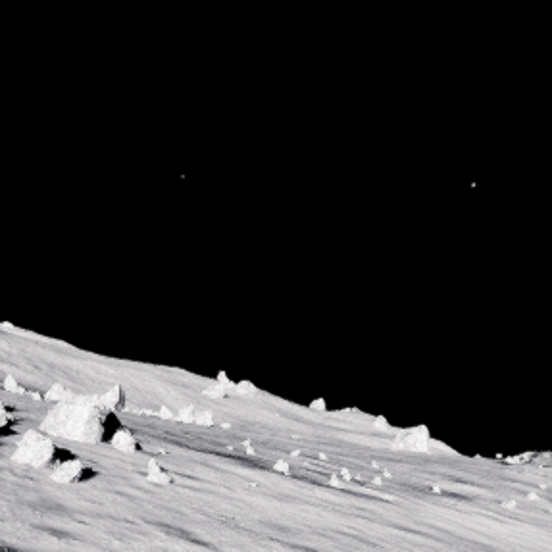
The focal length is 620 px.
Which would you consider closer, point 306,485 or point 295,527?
point 295,527

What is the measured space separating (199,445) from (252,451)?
167 cm

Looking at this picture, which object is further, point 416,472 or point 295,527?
point 416,472

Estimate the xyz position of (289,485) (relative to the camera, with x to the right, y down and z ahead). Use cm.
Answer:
(31, 531, 1479)

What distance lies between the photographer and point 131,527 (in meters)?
8.18

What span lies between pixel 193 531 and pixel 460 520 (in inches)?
386

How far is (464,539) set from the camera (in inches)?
542

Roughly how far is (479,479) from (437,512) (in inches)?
342

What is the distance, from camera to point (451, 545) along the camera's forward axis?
1275 cm

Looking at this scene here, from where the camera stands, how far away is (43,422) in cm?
1460

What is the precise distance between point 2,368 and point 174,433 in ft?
173

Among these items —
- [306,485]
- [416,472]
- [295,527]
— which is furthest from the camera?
[416,472]

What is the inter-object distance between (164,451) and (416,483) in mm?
9592

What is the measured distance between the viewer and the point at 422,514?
1541 cm

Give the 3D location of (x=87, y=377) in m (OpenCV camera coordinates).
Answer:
(-24.38, 13.69, 76.58)

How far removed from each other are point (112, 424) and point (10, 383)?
21566mm

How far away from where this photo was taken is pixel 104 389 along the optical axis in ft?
241

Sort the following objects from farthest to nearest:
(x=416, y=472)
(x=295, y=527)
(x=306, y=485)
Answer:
(x=416, y=472) → (x=306, y=485) → (x=295, y=527)

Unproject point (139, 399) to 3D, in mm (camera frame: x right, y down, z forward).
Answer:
(-17313, 16057, 75012)

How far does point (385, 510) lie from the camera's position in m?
14.7

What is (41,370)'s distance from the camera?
7177cm

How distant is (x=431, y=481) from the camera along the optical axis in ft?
70.2
